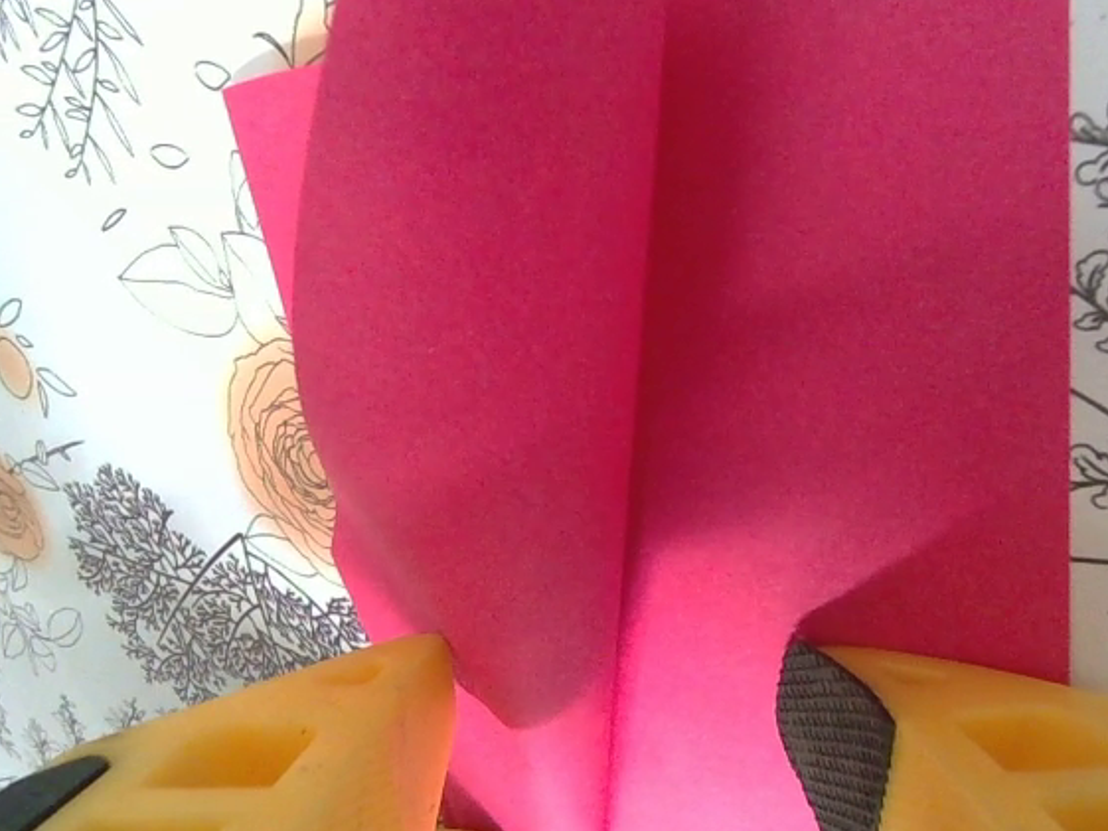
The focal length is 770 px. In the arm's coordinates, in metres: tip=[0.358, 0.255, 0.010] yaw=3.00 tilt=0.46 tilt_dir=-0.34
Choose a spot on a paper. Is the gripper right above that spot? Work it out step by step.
Paper: at (860, 239)
Where the gripper would land: (654, 647)
Error right in the picture ≈ 0.021 m
Error up in the picture ≈ 0.052 m
Picture right, in the arm's axes = (cos(yaw), sin(yaw)) = (cos(3.00), sin(3.00)) = (-0.990, 0.141)
Picture up, in the arm's axes = (-sin(yaw), cos(yaw)) = (-0.141, -0.990)
Move = error right × picture right + error up × picture up = 0.021 × (-0.990, 0.141) + 0.052 × (-0.141, -0.990) = (-0.028, -0.049) m
Goal = tip + move = (0.358, 0.255) + (-0.028, -0.049) = (0.330, 0.206) m
Distance to move = √((-0.028)² + (-0.049)²) = 0.056 m
Lined up (within 0.02 m)? 0.056 ≥ 0.02, so no
